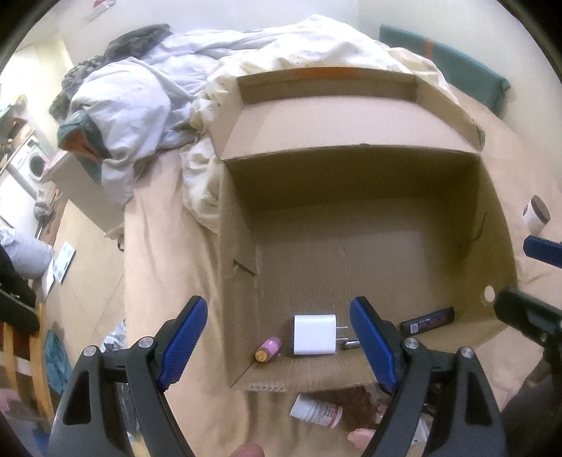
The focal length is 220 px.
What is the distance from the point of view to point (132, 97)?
0.903ft

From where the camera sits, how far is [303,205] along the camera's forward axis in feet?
0.867

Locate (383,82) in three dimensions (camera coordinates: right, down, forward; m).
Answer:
(0.163, -0.244, 0.243)

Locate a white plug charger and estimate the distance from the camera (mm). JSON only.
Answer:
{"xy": [315, 335], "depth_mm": 195}

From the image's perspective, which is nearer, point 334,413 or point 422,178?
point 334,413

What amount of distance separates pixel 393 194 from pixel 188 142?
0.432 meters

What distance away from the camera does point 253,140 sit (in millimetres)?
190

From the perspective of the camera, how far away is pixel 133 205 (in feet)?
1.159

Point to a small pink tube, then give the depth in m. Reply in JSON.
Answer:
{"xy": [269, 349], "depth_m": 0.179}

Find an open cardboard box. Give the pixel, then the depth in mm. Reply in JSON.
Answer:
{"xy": [351, 176], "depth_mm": 206}

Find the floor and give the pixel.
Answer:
[81, 246]

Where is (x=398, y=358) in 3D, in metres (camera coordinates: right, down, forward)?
(0.044, 0.044, 0.062)

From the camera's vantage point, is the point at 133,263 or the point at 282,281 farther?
the point at 133,263

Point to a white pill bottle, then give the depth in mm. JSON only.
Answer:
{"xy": [316, 411], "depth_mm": 154}

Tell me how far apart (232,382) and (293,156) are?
7.17 inches

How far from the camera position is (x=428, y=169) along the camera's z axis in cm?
18.7

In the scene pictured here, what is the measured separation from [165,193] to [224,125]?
0.220 m

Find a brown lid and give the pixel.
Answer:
(536, 214)

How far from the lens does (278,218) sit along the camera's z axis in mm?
265

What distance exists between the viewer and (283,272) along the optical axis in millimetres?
244

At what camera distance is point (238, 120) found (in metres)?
0.236

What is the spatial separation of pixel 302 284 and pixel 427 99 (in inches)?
13.00

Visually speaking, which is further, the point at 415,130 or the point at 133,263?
the point at 133,263
